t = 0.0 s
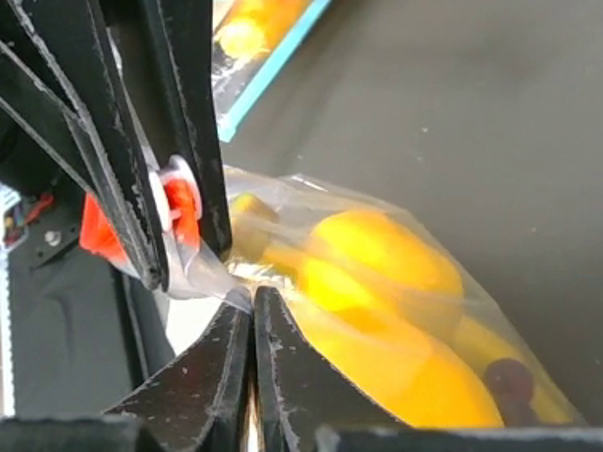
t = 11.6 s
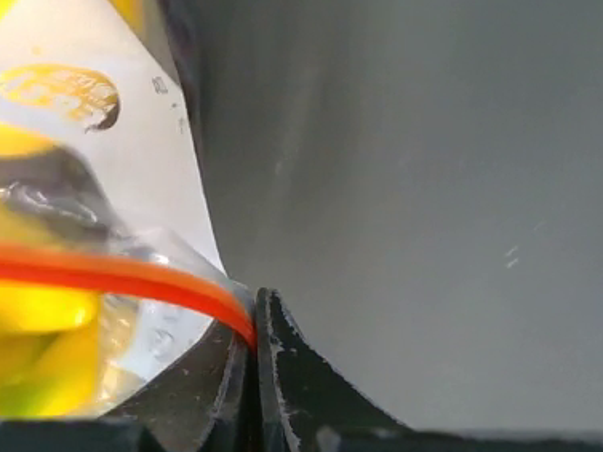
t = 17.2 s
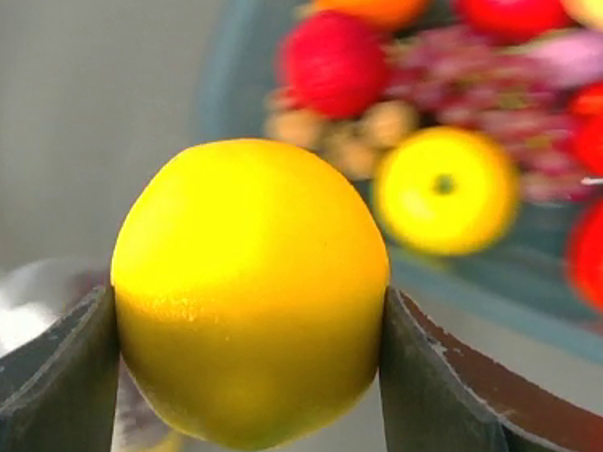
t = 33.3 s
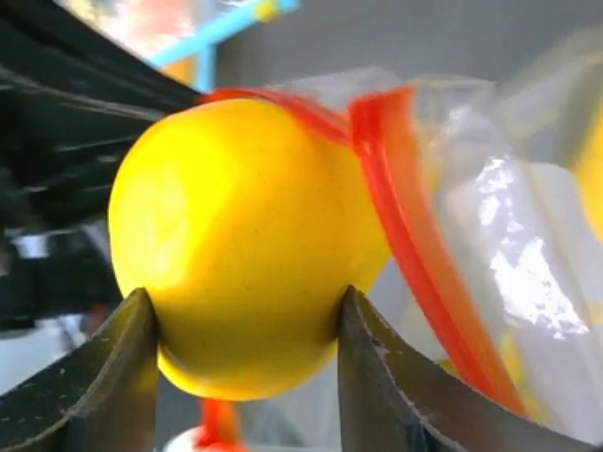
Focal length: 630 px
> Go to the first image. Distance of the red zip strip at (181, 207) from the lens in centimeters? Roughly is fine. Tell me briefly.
Depth: 13 centimeters.
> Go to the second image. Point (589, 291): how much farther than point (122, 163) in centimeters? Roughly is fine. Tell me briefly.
Estimated 11 centimeters.
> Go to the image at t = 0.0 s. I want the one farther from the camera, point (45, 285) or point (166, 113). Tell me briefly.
point (45, 285)
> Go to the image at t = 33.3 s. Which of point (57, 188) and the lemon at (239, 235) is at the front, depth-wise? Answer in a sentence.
That would be the lemon at (239, 235).
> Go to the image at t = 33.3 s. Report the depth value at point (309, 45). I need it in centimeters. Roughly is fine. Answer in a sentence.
It's 41 centimeters away.
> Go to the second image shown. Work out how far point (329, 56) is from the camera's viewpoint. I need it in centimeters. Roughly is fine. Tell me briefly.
Somewhere near 27 centimeters.
